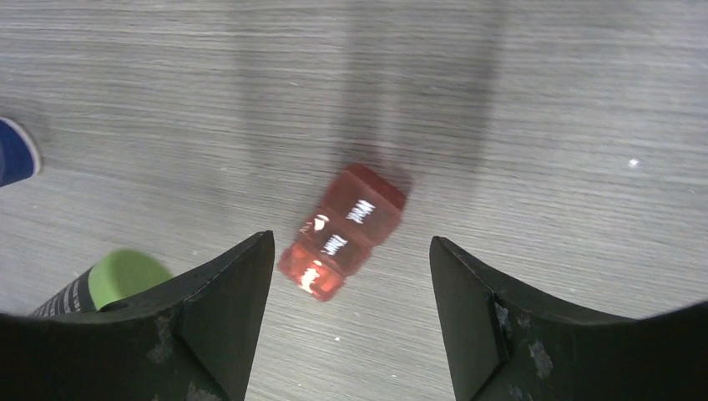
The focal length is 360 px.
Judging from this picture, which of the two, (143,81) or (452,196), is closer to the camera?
(452,196)

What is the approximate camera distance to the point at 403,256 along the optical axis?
0.217m

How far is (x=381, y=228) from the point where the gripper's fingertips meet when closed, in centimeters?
4.1

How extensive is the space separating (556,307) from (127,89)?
263mm

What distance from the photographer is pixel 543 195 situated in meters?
0.175

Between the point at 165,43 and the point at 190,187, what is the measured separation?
93 mm

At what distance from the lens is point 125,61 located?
0.222 m

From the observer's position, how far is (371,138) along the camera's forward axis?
0.191m

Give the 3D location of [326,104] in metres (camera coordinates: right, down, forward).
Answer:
(-0.015, -0.052, 0.191)

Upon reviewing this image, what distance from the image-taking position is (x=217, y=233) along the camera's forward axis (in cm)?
26.1

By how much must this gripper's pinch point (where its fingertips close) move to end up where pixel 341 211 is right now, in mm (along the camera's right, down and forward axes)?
(-4, -12, 41)

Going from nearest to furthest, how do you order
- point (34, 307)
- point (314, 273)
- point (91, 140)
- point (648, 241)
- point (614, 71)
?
point (614, 71), point (648, 241), point (314, 273), point (91, 140), point (34, 307)

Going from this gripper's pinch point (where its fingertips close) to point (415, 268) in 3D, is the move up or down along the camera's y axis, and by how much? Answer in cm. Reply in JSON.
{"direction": "down", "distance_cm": 2.4}

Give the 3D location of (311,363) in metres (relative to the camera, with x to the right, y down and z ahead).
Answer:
(-0.036, 0.131, 0.291)

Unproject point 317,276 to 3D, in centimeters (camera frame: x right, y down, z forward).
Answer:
(-2.3, 4.4, 21.4)

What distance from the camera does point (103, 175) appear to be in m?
0.275

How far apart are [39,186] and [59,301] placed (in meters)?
0.230

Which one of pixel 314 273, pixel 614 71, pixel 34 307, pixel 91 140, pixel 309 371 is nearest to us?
pixel 614 71

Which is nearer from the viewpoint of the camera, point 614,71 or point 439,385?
point 614,71

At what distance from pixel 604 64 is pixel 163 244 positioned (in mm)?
306

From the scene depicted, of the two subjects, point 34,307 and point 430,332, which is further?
point 34,307

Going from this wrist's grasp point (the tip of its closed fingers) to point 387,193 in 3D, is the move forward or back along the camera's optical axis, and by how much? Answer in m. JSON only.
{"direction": "forward", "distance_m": 0.037}

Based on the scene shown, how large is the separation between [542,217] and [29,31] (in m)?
0.336

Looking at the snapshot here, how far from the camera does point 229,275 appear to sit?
10.1 centimetres

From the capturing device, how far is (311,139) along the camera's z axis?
203mm

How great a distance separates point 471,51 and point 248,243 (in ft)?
0.408

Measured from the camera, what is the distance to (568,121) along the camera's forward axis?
158 millimetres
